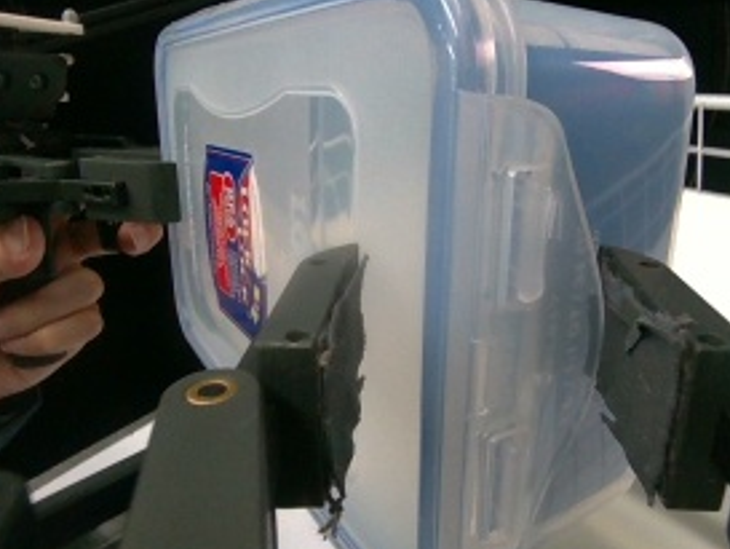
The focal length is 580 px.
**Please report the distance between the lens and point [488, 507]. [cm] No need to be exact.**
10 cm

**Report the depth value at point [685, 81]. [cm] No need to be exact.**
11 cm

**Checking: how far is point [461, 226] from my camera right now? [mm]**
83 mm

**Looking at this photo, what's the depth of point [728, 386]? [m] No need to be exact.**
0.07 m

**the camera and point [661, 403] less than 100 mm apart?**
yes

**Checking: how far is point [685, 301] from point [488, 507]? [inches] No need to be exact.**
2 in

